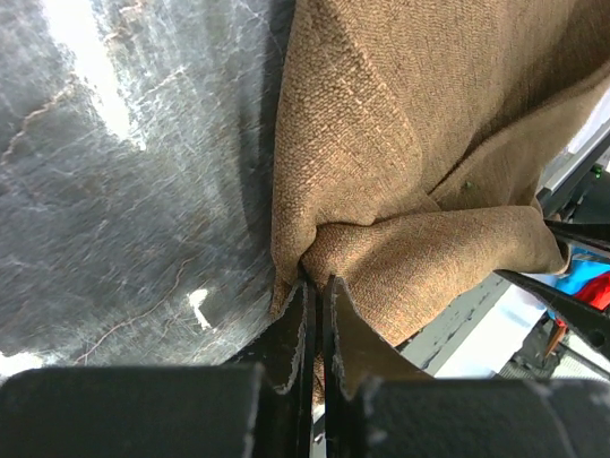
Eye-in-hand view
Operator: In the actual world, pixel 16,257 is how far from pixel 18,295?
Robot: 0.4 inches
Operator: In the actual world, pixel 274,284 is how far from pixel 134,353?
Robot: 1.9 inches
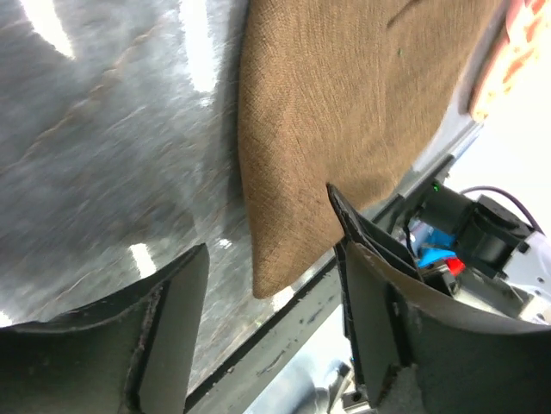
Operator: In the actual world, pixel 109,361 is how far from pixel 58,152?
Robot: 2.5 inches
Operator: In the actual world, pixel 409,178 is how far from pixel 64,225?
Robot: 15.5 inches
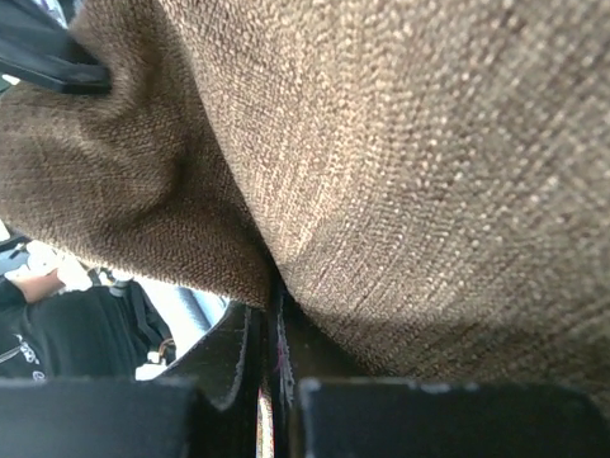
Operator: In the actual world, pixel 540,350 is how far from pixel 171,174?
Robot: 3.0 inches
Operator: In the actual world, pixel 504,293 is how far from pixel 69,184?
Robot: 3.2 inches
